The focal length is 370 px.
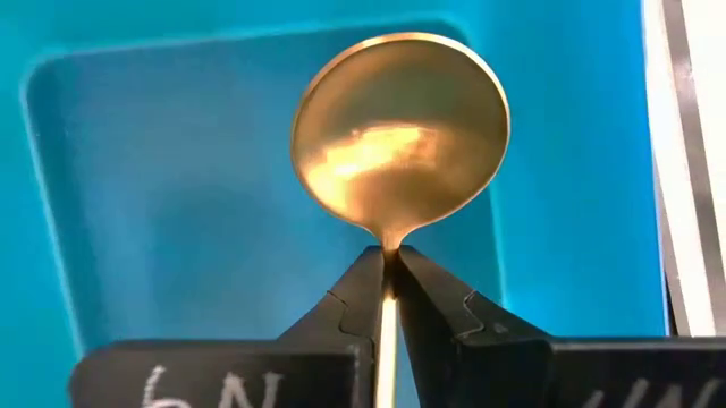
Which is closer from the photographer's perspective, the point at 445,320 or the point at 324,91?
the point at 445,320

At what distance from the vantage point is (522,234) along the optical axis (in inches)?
6.14

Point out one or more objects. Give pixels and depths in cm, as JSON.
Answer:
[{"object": "all-gold spoon", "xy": [396, 134], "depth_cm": 10.8}]

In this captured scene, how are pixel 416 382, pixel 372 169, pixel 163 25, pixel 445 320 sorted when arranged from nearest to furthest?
1. pixel 445 320
2. pixel 416 382
3. pixel 372 169
4. pixel 163 25

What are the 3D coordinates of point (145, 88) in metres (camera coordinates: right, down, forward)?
(-0.079, -0.041, 0.135)

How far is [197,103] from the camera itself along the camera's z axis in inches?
5.46

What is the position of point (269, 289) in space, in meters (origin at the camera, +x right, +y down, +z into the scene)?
(-0.036, 0.035, 0.148)

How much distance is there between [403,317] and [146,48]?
0.130 m

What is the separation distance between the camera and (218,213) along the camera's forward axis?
0.143 meters

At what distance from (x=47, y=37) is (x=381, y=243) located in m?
0.134

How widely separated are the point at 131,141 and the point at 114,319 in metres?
0.067

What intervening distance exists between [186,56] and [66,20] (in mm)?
37

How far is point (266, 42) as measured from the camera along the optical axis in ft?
0.465

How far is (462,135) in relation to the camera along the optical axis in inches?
4.21

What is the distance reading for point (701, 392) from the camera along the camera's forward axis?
37 millimetres

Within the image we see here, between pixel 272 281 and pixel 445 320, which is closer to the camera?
pixel 445 320

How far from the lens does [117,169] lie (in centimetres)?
13.6

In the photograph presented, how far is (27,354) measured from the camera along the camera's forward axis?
131 millimetres
